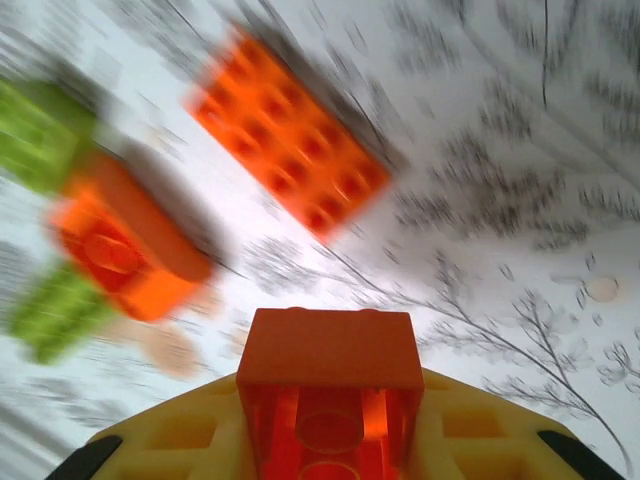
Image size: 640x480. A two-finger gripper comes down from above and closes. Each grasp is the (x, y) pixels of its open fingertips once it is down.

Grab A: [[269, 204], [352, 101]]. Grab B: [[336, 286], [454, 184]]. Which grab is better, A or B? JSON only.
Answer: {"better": "A", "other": "misses"}

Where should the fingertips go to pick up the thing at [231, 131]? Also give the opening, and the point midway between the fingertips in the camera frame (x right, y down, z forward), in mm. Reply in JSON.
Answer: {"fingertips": [[245, 196], [349, 75]], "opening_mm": 54, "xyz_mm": [-10, -32, 127]}

